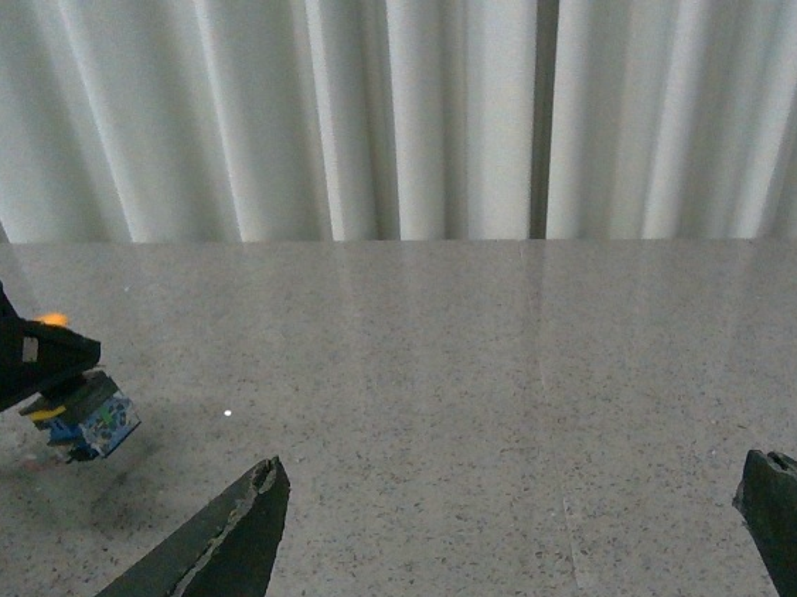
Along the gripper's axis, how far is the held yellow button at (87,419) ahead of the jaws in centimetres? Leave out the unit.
16.9

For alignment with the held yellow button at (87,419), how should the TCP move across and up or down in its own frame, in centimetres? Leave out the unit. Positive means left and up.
(20.9, -11.9)

